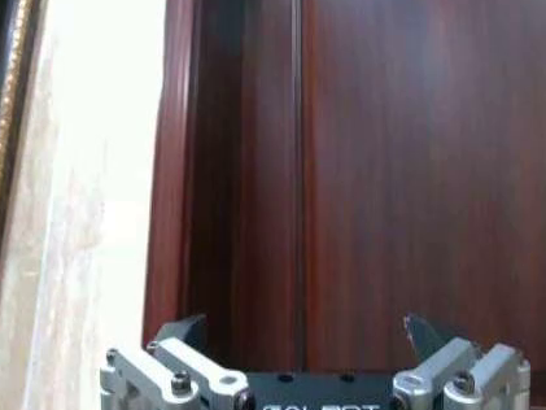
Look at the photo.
range pixel (519, 286) to pixel (463, 190) (cm) = 10.3
distance from camera to pixel (340, 347) (cm) = 56.8
pixel (431, 40) distance from pixel (433, 222) (cm) = 19.0
spatial distance pixel (170, 100) to pixel (463, 240) (cm) = 47.8
depth to pixel (431, 40) (cm) = 56.2
